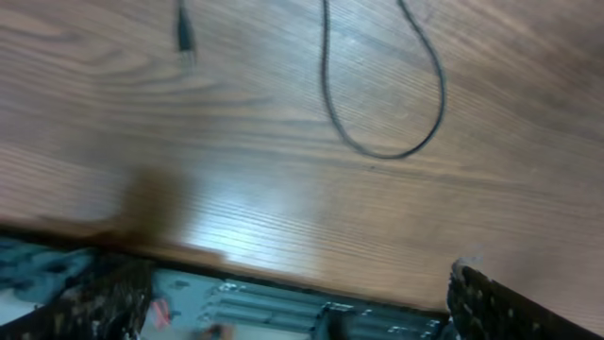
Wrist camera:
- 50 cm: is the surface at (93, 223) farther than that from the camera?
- No.
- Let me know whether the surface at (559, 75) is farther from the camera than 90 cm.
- No.
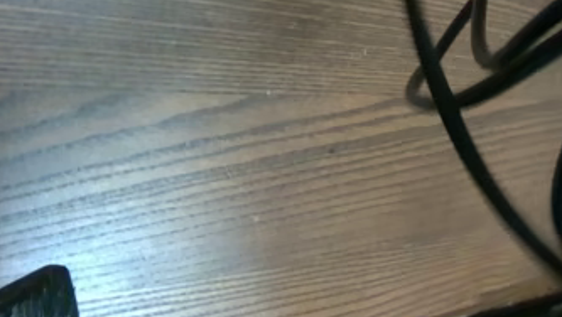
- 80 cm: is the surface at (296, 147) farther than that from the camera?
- No.
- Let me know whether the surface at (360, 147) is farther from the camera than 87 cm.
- No.
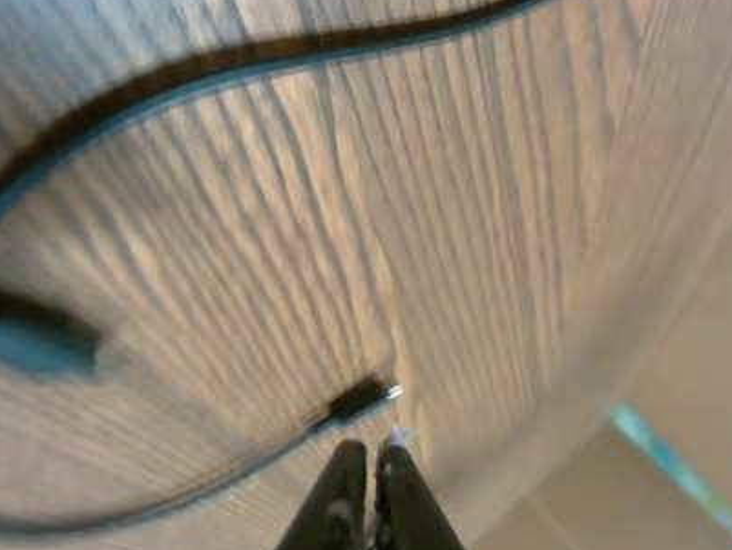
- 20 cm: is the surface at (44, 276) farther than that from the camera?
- No.
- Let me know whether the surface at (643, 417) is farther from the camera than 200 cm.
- No.
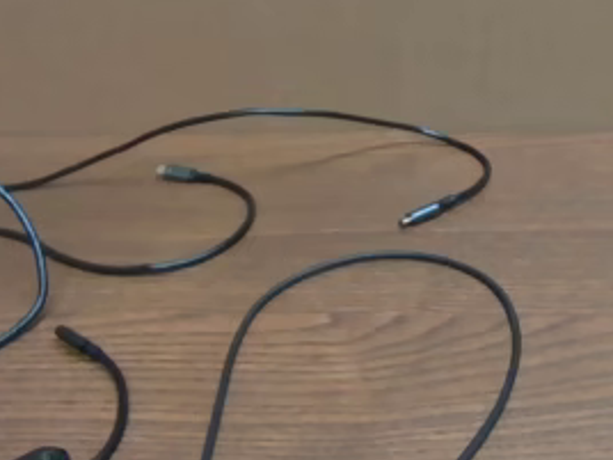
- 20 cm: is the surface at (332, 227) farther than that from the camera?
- Yes.
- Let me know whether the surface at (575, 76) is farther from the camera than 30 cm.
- Yes.
